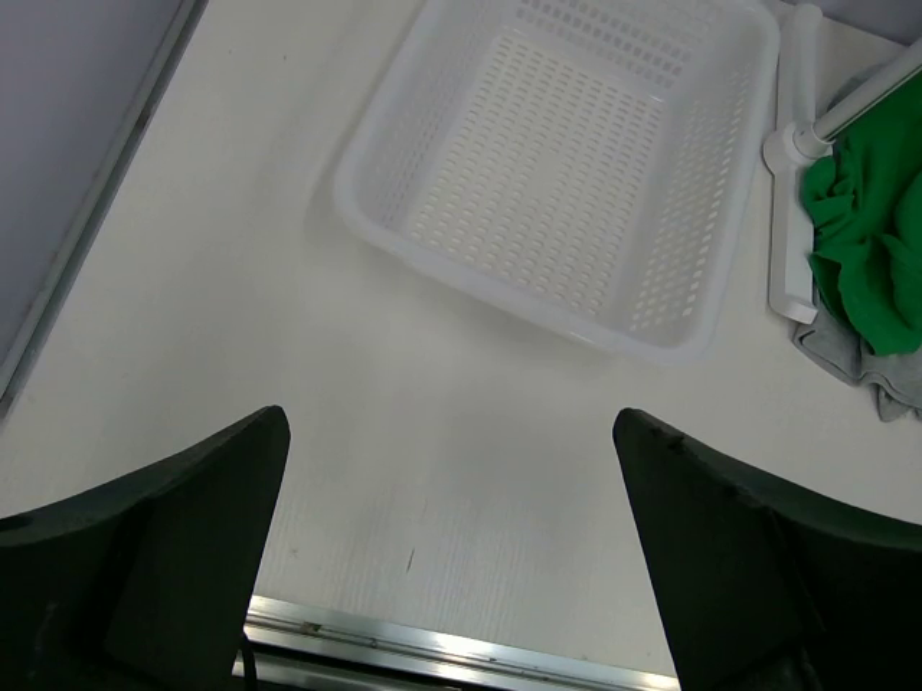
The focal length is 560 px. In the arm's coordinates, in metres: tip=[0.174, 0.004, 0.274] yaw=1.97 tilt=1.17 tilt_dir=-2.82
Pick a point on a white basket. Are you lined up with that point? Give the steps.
White basket: pixel (552, 154)
Going straight down, the gripper lands at: (388, 485)
Error right in the image ≈ 0.130 m
Error up in the image ≈ 0.291 m
Image right, in the arm's axes = (cos(yaw), sin(yaw)) = (cos(1.97), sin(1.97)) = (-0.389, 0.921)
Image up, in the arm's axes = (-sin(yaw), cos(yaw)) = (-0.921, -0.389)
Move = error right * image right + error up * image up = 0.130 * (-0.389, 0.921) + 0.291 * (-0.921, -0.389) = (-0.319, 0.007) m
Target = tip + move = (0.174, 0.004) + (-0.319, 0.007) = (-0.145, 0.011) m
Distance to move = sqrt((-0.319)^2 + 0.007^2) = 0.319 m
Lined up (within 0.02 m)? 0.319 >= 0.02, so no
